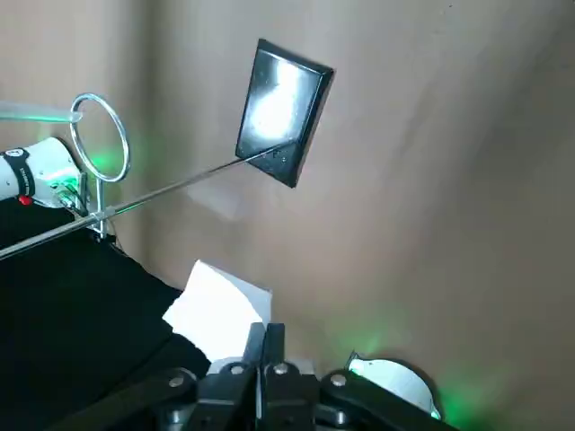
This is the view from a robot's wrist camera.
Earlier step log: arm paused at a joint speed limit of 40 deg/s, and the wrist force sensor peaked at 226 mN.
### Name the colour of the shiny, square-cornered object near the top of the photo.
black

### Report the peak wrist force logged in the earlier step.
226 mN

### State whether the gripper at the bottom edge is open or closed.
closed or nearly closed

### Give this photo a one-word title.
Workspace

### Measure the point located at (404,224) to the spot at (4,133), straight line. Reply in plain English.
That's roughly 50.9 inches.

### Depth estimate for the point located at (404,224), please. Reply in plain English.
I'd say 21.4 inches.

